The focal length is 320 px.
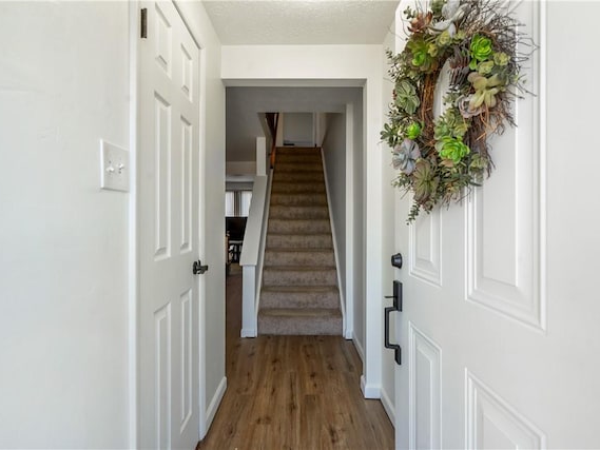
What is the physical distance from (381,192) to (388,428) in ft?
4.58

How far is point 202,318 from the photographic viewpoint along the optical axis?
1711mm

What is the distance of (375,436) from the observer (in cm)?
175

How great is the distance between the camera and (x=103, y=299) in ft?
2.80

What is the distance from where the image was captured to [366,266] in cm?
213

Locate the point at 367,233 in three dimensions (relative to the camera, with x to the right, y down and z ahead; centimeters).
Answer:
(45, 6, 212)

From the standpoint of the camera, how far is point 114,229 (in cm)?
90

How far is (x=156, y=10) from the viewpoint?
45.6 inches

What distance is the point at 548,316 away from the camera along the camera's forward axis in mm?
514

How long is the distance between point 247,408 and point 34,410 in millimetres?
1578

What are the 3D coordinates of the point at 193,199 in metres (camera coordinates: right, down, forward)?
(-0.53, -0.13, 1.59)

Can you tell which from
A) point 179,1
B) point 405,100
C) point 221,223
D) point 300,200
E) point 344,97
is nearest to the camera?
point 405,100

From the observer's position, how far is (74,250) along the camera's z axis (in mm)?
731

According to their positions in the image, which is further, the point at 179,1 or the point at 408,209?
the point at 179,1

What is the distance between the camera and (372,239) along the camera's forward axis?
6.93 feet

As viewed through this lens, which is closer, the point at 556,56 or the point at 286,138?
the point at 556,56

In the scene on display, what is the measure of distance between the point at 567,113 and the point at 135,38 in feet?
3.69

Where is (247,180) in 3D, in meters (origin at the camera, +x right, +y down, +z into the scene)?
(-1.47, -1.23, 8.90)

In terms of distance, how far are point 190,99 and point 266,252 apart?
2.73 meters

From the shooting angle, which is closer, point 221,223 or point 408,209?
point 408,209

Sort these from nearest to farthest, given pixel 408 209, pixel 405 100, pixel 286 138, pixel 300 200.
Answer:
pixel 405 100 → pixel 408 209 → pixel 300 200 → pixel 286 138

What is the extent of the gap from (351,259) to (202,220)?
5.77ft

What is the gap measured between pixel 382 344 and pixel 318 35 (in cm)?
198
